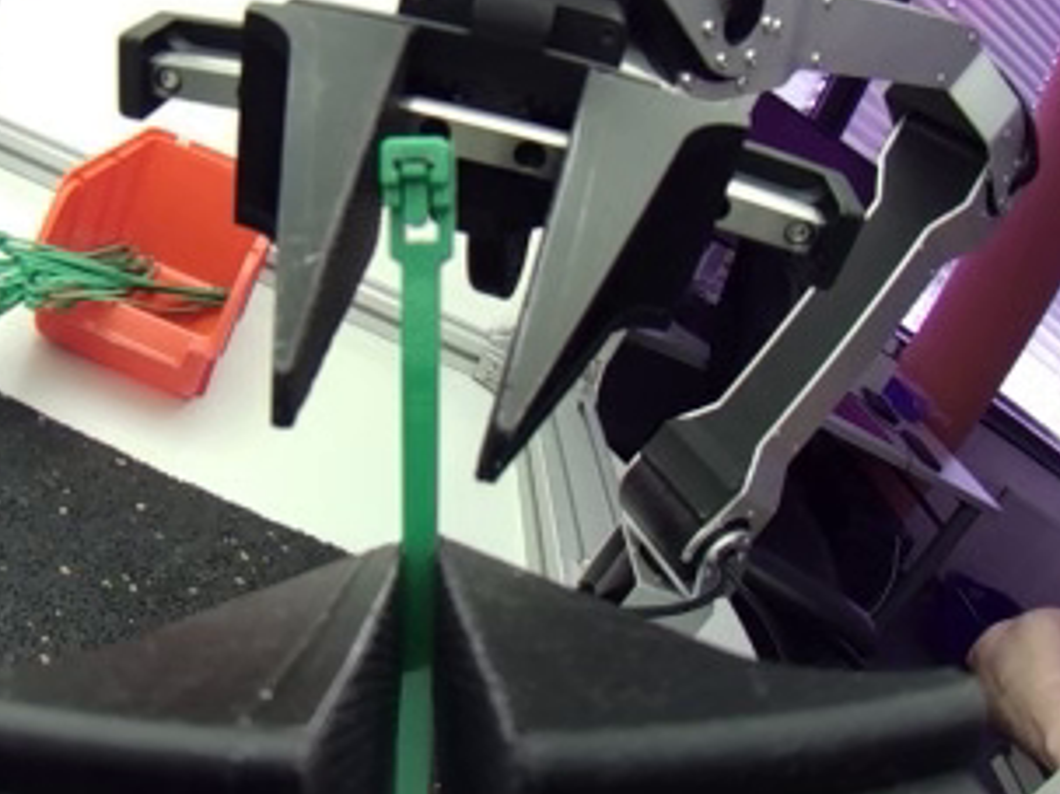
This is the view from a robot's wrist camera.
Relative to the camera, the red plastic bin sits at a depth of 66.9 cm.
